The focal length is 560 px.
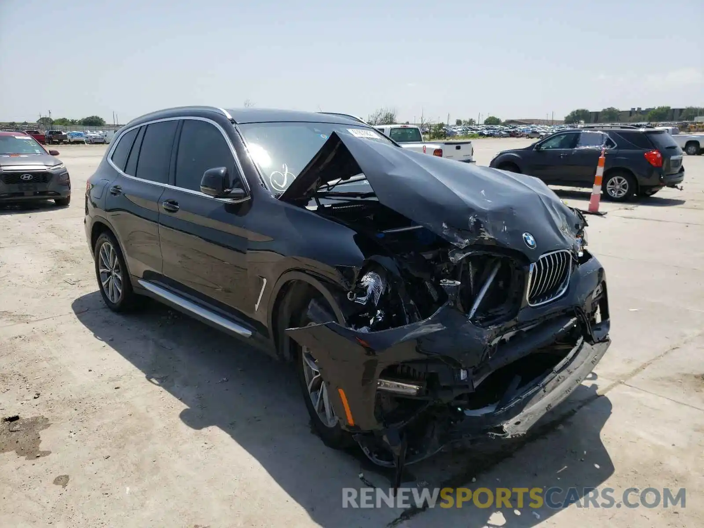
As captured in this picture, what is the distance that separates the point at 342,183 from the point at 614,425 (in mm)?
2422

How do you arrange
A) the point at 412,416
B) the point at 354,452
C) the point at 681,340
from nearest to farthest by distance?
the point at 412,416 < the point at 354,452 < the point at 681,340

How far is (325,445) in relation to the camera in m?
3.38

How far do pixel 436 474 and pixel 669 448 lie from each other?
1413mm

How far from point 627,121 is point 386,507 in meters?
88.3

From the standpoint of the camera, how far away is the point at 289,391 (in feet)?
13.5

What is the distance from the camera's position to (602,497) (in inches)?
114

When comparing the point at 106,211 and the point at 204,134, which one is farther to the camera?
the point at 106,211

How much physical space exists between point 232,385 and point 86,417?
1.00 meters

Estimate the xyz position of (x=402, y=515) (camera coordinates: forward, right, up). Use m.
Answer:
(2.81, 0.25, -1.26)

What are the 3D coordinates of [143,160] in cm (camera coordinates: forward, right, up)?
(511, -190, 94)

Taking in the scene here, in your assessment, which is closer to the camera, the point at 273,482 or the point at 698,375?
the point at 273,482

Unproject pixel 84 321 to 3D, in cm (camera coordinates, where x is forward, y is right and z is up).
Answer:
(555, -265, -57)

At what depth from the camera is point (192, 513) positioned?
9.33 feet

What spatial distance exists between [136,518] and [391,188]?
84.9 inches

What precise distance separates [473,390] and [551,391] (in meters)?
0.56

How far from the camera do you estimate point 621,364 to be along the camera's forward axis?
439 cm

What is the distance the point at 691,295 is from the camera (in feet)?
19.7

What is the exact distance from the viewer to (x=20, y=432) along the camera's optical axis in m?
3.62

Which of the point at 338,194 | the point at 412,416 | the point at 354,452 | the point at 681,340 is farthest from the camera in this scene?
the point at 681,340

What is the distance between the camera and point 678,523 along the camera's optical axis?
2711 millimetres

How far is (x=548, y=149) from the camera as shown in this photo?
1435cm

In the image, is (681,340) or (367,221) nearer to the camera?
(367,221)
